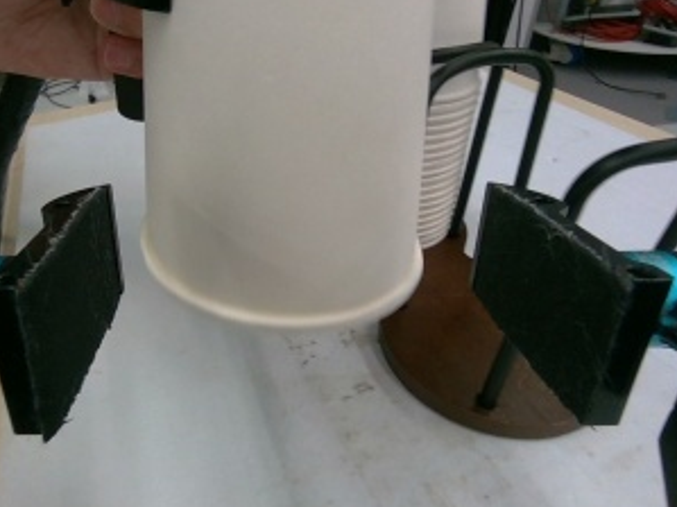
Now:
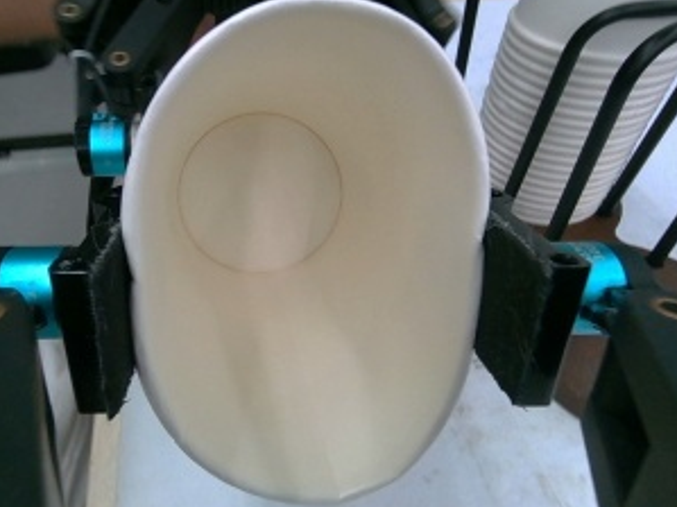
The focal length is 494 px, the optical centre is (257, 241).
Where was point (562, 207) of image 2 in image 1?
hidden
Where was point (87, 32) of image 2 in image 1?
moved
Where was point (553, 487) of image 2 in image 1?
[440, 493]
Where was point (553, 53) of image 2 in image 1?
hidden
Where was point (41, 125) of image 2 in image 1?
out of view
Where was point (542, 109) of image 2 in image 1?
hidden
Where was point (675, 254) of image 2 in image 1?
hidden
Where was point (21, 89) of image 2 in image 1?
out of view
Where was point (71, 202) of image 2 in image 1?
out of view
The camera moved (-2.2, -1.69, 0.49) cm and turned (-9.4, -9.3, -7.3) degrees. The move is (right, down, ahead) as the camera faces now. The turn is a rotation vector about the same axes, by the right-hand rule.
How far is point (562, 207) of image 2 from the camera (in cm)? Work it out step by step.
Match in image 1: hidden, so can't triangulate
Estimated depth ≈ 20.2 cm
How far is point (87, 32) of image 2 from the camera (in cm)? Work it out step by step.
Match in image 1: it moved, so can't triangulate
Estimated depth ≈ 13.8 cm
